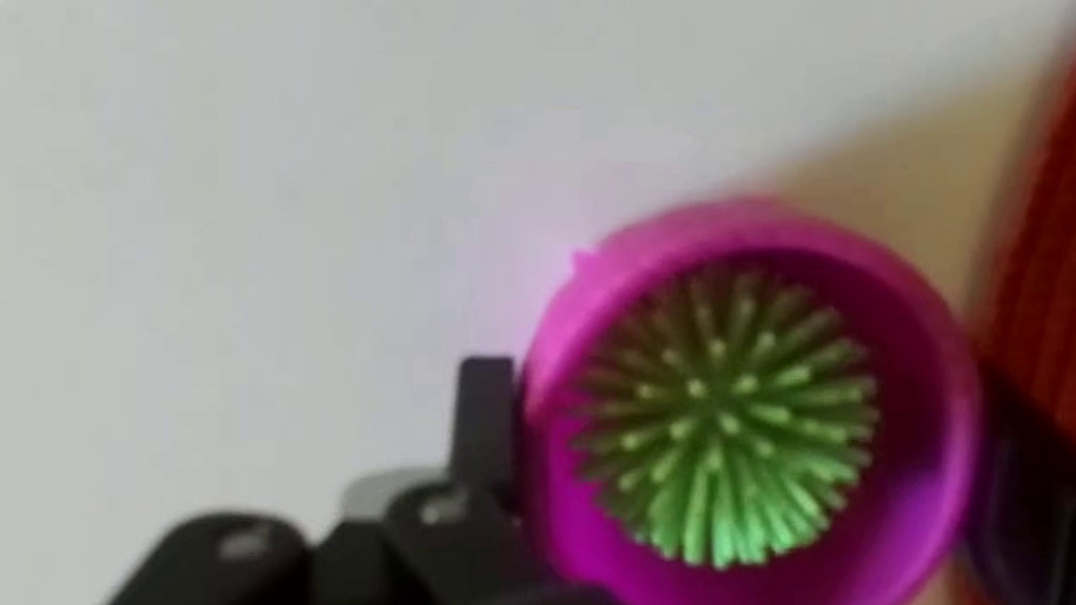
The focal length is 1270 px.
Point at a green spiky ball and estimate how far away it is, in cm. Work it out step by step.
Location: (725, 437)
Opposite edges: (645, 543), (805, 291)
Apparent size = √((805 - 645)² + (543 - 291)²) = 299 px
Real size ≈ 3.7 cm
Distance from the camera = focal length · real size / apparent size = 1270 · 3.7 / 299 = 15.7 cm
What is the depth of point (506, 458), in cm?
13.5
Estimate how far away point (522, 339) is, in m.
0.178
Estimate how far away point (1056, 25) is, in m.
0.160
